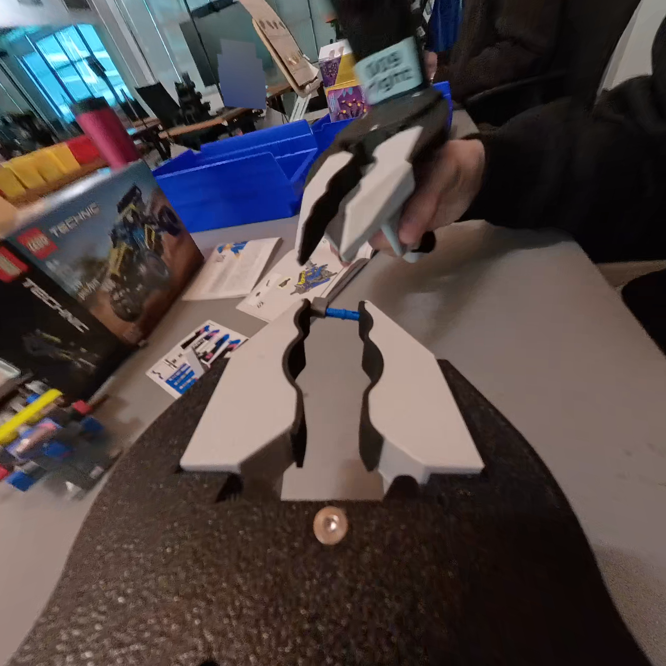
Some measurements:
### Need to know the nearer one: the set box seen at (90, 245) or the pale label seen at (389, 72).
pale label

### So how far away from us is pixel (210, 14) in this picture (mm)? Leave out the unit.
4258

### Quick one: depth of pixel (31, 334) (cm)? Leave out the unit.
23.0

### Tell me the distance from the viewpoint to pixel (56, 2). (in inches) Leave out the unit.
176.5

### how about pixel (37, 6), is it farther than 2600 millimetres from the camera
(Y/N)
Y

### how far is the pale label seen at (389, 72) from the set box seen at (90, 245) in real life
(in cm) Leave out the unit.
30.3

